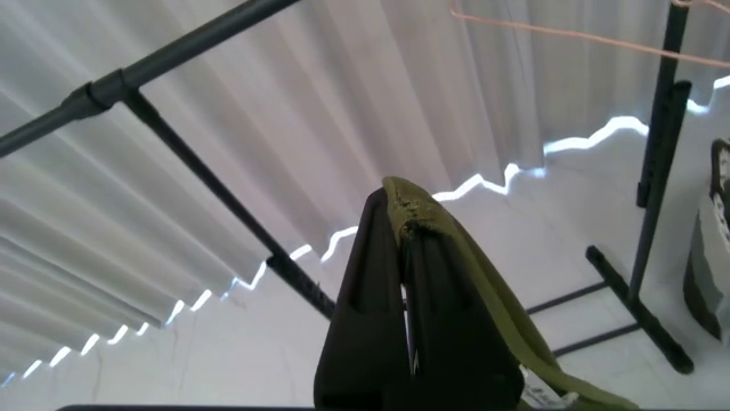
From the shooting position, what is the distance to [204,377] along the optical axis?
152.2 cm

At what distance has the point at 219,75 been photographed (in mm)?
1097

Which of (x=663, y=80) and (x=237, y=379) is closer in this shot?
(x=663, y=80)

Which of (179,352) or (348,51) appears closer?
(348,51)

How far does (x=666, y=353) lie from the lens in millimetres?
946

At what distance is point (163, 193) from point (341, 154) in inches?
26.74

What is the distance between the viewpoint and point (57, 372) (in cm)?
188.3

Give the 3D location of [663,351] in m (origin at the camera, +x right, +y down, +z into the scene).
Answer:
(0.777, 0.370, 0.953)

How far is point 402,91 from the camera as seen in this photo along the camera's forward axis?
123.0 cm

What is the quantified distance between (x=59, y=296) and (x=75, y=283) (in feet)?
0.523

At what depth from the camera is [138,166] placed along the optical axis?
1.277 metres

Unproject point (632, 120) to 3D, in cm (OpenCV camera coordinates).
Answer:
(105.2, -34.5, 143.7)

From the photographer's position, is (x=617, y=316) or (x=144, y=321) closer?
(x=617, y=316)

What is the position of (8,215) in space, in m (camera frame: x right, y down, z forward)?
(-1.268, 0.024, 1.301)

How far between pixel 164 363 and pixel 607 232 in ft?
6.120

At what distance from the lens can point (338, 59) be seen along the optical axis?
44.22 inches

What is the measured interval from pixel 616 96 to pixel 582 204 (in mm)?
442

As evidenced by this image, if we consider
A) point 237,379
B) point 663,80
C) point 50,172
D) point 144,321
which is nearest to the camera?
point 663,80

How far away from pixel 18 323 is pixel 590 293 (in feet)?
7.785

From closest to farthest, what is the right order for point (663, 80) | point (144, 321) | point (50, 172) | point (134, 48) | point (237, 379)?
point (663, 80)
point (134, 48)
point (50, 172)
point (237, 379)
point (144, 321)

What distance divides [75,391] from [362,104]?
191.9 centimetres

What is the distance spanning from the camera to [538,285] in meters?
1.215

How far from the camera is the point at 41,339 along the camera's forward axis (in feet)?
5.919
